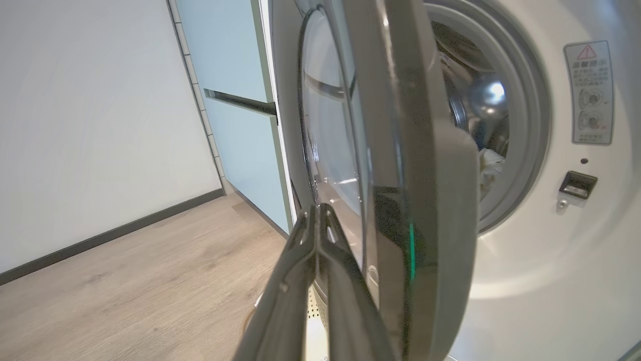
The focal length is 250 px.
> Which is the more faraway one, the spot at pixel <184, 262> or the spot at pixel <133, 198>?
The spot at pixel <133, 198> is more distant.
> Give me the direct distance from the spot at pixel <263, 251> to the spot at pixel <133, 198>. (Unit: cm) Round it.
Roughly 66 centimeters in a straight line.
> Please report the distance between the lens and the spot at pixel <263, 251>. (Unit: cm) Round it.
Looks like 88 centimeters.
